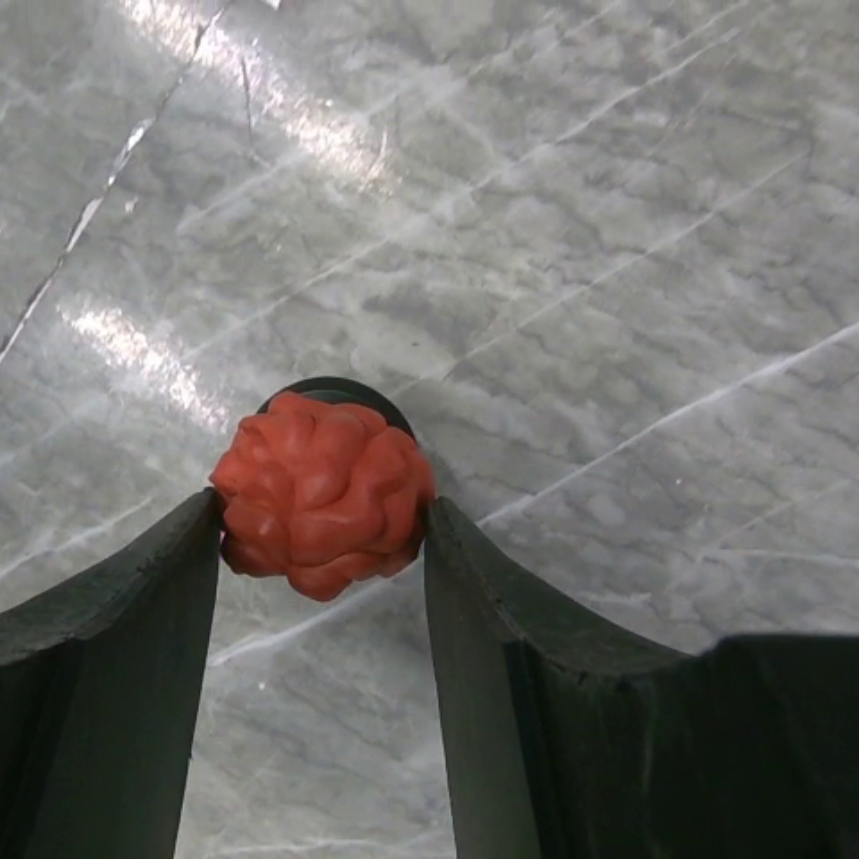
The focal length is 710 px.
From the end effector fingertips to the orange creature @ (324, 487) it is 2.3 centimeters.
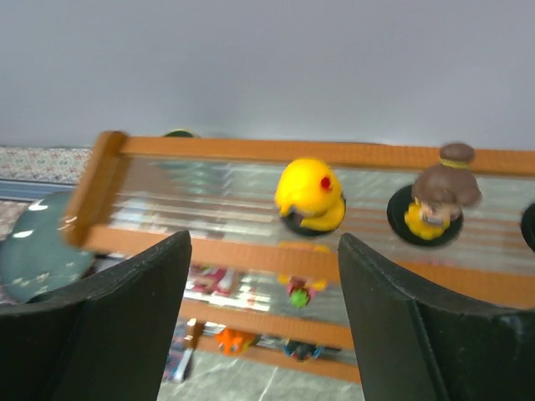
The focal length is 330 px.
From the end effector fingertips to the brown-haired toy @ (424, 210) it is 9.8 centimeters.
